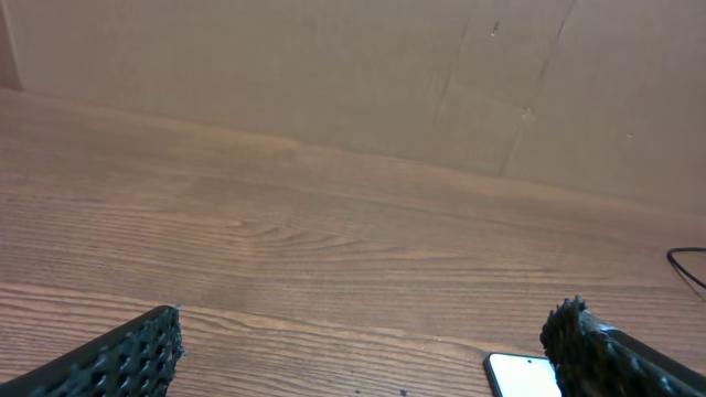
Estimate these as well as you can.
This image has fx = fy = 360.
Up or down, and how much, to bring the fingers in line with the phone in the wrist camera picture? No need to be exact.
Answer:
7 inches down in the wrist view.
